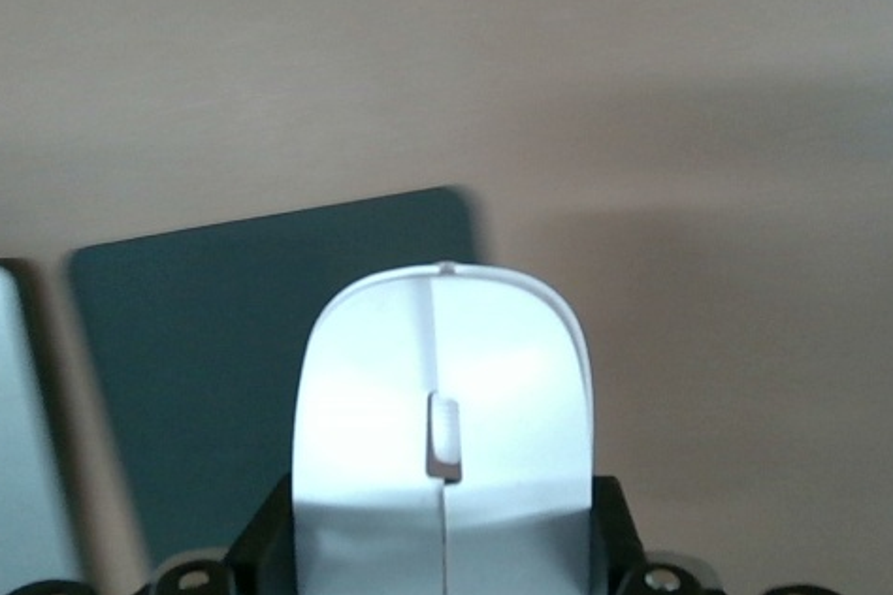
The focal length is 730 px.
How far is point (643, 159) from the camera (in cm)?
26.4
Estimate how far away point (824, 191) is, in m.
0.26
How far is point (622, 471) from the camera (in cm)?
28.7
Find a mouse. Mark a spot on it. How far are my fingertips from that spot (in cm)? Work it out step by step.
Where the fingertips would meet: at (448, 534), depth ≈ 16.4 cm
Mouse: at (443, 439), depth ≈ 13.1 cm
Ahead = object depth − fingertip depth = 13.1 − 16.4 = -3.3 cm
Right of the fingertips ≈ 0.1 cm
Down from the fingertips ≈ -3.0 cm
Straight-line distance = √(ahead² + right² + down²) = √((-3.3)² + 0.1² + (-3.0)²) = 4.5 cm
